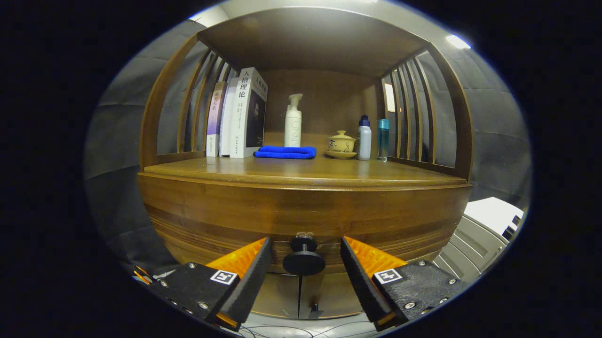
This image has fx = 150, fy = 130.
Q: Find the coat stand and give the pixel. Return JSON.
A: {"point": null}
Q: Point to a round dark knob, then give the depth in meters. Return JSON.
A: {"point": [304, 257], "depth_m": 0.11}
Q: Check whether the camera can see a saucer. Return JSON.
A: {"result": true}
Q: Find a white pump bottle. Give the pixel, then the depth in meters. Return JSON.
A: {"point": [292, 121], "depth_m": 0.37}
